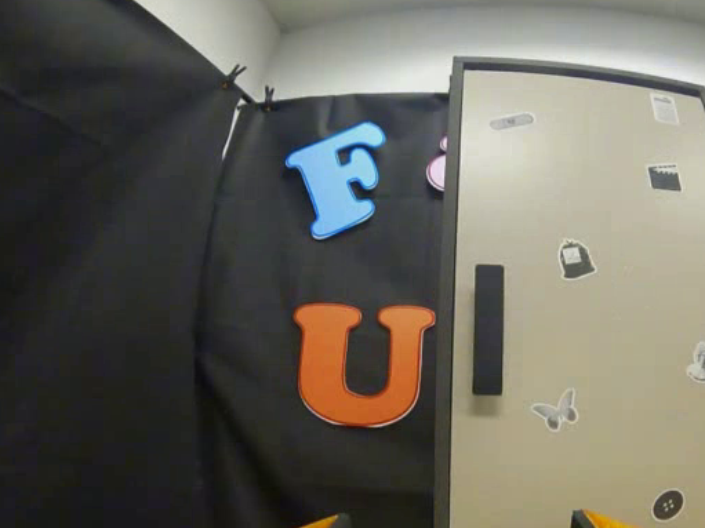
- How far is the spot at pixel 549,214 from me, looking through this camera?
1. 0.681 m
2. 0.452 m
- 2
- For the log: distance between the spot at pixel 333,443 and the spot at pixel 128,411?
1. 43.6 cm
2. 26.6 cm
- 1
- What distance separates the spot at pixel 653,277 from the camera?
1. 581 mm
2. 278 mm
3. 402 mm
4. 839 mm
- 3
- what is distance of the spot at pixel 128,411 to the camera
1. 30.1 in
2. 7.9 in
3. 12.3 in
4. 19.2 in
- 1
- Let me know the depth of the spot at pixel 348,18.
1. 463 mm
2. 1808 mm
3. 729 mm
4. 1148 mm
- 2
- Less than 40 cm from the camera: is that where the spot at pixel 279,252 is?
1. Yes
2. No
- 2
